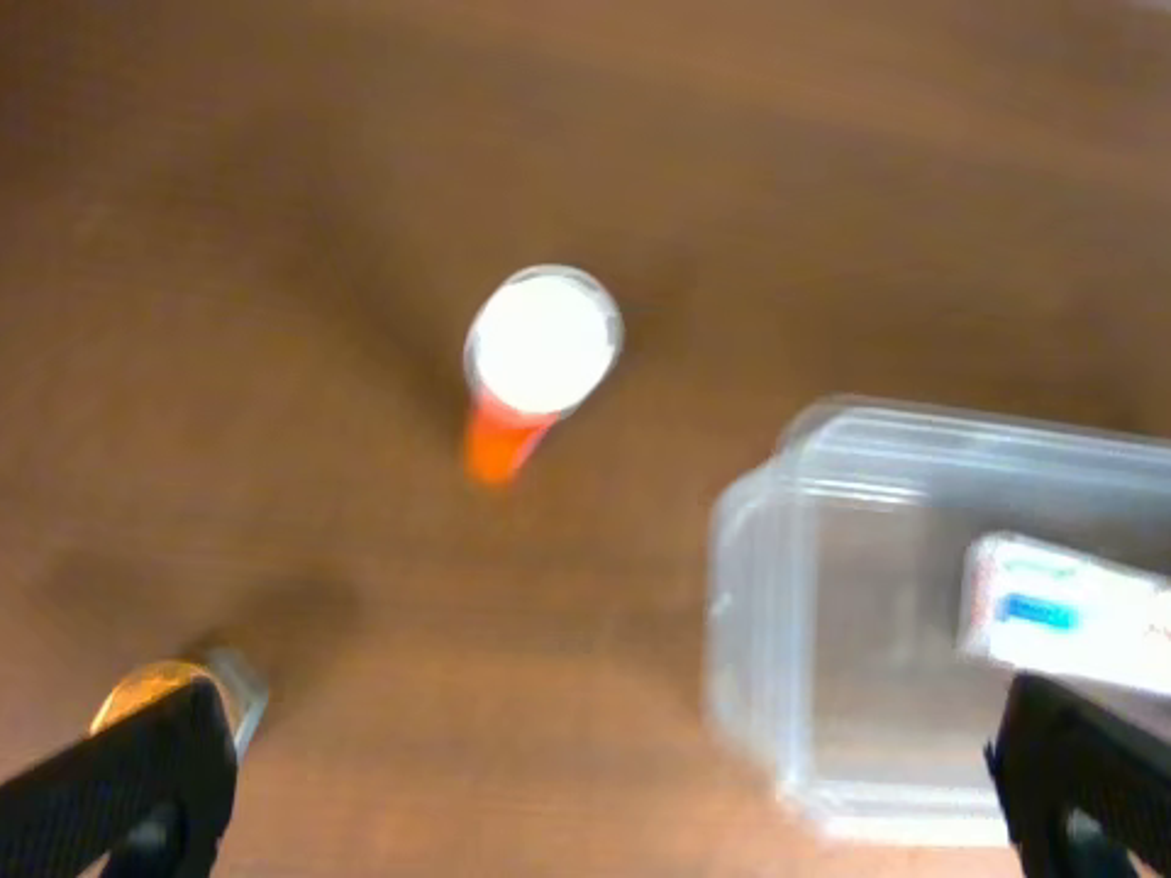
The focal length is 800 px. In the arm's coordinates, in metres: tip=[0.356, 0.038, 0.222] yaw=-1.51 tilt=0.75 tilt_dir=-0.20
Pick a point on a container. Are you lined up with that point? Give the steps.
Container: pixel (850, 703)
Going straight down, the gripper lands at: (483, 673)
Offset right in the image ~ 0.161 m
Offset up in the image ~ -0.014 m
Image right, in the arm's axes = (cos(yaw), sin(yaw)) = (cos(-1.51), sin(-1.51)) = (0.061, -0.998)
Image up, in the arm's axes = (-sin(yaw), cos(yaw)) = (0.998, 0.061)
Move = offset right * image right + offset up * image up = 0.161 * (0.061, -0.998) + (-0.014) * (0.998, 0.061) = (-0.004, -0.162) m
New position = tip + move = (0.356, 0.038) + (-0.004, -0.162) = (0.352, -0.124) m
Length of the move = sqrt((-0.004)**2 + (-0.162)**2) = 0.162 m
Lined up (within 0.02 m)? 0.162 >= 0.02, so no
